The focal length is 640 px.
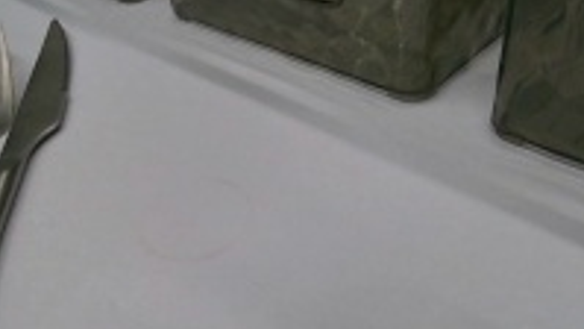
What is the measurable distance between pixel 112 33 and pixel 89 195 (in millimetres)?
124

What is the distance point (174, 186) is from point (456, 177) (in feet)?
0.319

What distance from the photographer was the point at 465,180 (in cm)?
21.6

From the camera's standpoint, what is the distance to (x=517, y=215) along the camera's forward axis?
0.202m

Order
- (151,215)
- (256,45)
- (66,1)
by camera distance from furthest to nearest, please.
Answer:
(66,1)
(256,45)
(151,215)

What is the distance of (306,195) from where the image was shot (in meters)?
0.218

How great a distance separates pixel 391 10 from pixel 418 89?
32mm

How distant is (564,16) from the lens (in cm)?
19.7

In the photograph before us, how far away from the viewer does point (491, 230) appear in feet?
0.649

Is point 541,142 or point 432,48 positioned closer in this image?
point 541,142

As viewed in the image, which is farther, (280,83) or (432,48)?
(280,83)

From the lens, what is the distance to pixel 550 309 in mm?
174

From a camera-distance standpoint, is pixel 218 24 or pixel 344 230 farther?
pixel 218 24

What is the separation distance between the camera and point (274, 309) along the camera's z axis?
182mm

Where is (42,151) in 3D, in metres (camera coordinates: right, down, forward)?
(-0.102, -0.006, 0.255)

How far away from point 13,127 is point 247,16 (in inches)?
4.42

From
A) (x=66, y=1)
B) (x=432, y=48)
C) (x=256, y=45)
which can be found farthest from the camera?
(x=66, y=1)

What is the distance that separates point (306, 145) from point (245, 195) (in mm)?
33

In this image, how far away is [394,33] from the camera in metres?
0.239

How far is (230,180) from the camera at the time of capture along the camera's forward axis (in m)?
0.229

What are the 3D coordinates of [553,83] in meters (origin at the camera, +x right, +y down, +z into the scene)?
(0.080, -0.024, 0.209)

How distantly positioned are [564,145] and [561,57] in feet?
0.097

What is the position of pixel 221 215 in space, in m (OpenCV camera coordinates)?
(-0.024, 0.018, 0.215)
